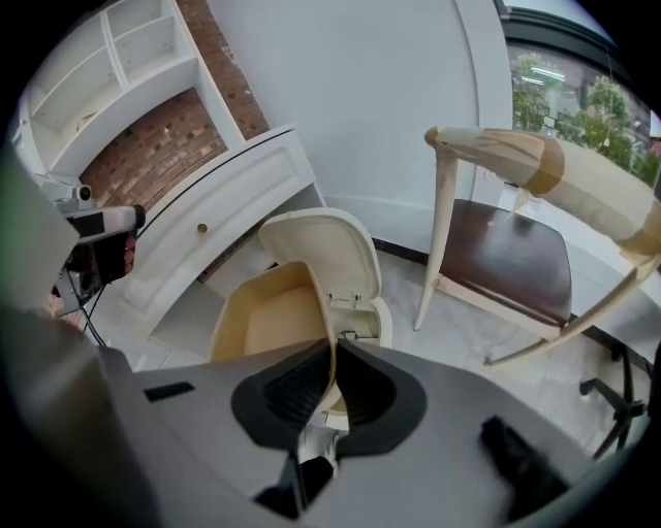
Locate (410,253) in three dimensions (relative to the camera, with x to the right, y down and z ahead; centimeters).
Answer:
(41.9, -4.9, 78.3)

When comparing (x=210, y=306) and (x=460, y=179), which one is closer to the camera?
(x=460, y=179)

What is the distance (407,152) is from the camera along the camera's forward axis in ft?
1.488

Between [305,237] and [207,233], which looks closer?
[305,237]

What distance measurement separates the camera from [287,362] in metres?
0.073

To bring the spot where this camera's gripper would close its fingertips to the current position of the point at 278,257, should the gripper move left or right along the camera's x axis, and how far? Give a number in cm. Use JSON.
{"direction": "left", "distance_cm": 8.9}

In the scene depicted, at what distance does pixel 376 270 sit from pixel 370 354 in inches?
6.07

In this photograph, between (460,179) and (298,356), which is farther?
(460,179)

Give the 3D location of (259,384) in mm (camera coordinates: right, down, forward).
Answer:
(-30, 50, 51)

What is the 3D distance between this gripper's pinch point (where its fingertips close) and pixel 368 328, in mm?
463

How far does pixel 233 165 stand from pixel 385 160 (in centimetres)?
53.9

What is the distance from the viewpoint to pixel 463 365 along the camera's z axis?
0.430 m

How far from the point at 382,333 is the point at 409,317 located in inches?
17.79

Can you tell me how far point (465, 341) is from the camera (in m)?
0.480

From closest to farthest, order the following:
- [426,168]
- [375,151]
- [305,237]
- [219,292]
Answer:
[305,237]
[426,168]
[375,151]
[219,292]

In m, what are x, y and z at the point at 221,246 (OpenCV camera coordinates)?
(-0.239, -0.033, 0.295)

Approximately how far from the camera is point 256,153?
275mm

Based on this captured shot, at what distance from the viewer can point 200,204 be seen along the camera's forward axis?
23.9cm

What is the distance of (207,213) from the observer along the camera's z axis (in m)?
0.254

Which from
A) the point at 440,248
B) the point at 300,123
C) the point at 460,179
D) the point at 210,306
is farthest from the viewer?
the point at 210,306

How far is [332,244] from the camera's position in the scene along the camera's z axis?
0.215 meters

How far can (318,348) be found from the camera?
0.314 feet

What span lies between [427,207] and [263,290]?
2.125 ft

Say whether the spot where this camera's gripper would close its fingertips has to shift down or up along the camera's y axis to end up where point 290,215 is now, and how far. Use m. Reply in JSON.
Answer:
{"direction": "up", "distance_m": 0.112}

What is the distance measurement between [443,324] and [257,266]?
1.092 meters

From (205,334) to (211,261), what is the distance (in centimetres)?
72.0

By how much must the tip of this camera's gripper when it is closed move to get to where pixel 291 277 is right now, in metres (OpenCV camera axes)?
(-0.044, -0.033, 0.086)
